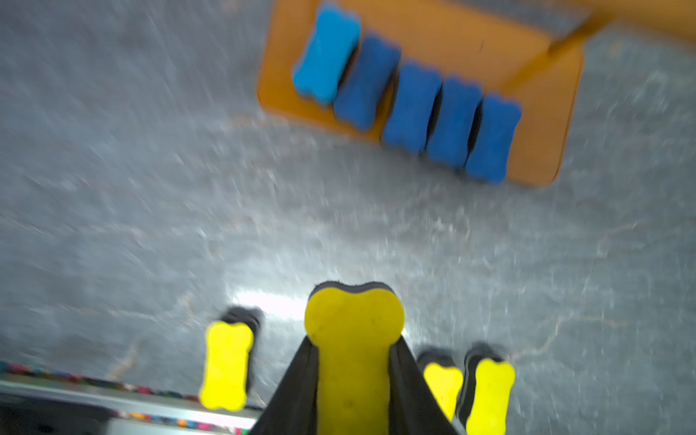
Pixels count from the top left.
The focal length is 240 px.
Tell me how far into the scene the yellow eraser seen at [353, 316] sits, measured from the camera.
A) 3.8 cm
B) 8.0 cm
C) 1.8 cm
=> B) 8.0 cm
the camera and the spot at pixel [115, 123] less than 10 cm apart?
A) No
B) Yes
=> A) No
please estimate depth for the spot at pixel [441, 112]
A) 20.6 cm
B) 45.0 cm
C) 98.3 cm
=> A) 20.6 cm
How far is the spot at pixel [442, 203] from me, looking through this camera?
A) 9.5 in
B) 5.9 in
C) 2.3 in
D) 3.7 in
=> A) 9.5 in
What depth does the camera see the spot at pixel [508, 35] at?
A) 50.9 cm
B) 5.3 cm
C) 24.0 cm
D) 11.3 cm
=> C) 24.0 cm
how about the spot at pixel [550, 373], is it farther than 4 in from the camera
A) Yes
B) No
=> A) Yes
